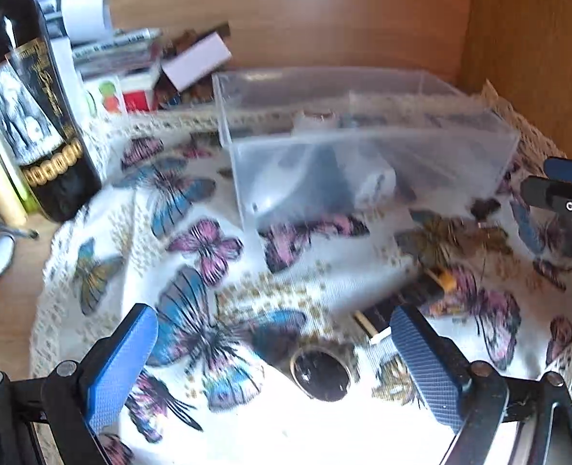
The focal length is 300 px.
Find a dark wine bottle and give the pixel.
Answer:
[29, 104]

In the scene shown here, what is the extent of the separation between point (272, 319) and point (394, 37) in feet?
1.471

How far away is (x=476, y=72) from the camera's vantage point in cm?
39.0

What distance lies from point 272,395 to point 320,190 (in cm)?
13.2

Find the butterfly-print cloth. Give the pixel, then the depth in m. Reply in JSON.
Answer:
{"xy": [225, 418], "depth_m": 0.122}

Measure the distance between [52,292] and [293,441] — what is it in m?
0.191

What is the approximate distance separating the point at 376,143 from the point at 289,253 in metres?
0.091

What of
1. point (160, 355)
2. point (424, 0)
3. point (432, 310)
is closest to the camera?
point (160, 355)

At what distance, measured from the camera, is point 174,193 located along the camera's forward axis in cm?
22.9

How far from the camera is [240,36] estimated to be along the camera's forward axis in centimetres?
32.4

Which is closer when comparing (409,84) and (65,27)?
(65,27)

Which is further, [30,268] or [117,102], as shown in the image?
[117,102]

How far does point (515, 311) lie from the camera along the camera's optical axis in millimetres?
159

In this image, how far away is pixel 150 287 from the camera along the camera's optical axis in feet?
0.564

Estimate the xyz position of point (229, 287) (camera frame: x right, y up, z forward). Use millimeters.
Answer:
(-34, -34, 176)

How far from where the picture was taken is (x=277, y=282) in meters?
0.180

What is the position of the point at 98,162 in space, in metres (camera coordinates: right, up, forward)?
(-0.198, 0.073, 0.262)

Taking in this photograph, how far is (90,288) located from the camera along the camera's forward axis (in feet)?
0.553

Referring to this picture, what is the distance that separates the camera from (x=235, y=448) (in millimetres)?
111
